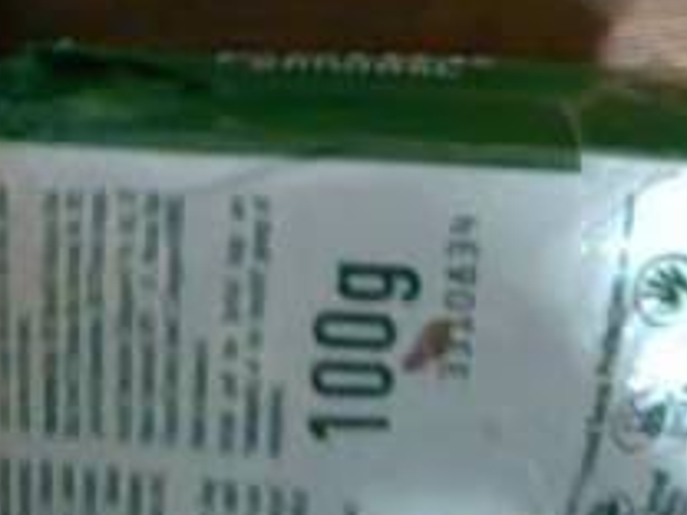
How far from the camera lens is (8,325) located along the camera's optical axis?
0.196ft

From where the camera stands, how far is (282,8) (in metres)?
0.09

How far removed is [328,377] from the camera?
2.47 inches

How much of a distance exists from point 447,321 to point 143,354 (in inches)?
0.68

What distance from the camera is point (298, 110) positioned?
2.44 inches

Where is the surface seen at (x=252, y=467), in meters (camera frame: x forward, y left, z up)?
(0.065, 0.006, -0.012)

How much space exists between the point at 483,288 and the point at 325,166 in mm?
12

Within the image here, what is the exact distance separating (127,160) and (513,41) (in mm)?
43

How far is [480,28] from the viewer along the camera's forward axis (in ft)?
0.29

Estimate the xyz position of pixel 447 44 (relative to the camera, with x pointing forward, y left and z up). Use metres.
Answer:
(0.089, -0.008, 0.018)

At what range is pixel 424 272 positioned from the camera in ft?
0.20

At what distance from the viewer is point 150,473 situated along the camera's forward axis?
0.06m

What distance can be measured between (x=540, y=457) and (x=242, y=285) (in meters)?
0.02

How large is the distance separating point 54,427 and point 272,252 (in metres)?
0.02

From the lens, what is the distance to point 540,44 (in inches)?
3.52

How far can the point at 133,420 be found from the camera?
0.205ft

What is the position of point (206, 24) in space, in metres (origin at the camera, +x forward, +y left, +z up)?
(0.086, 0.011, 0.019)
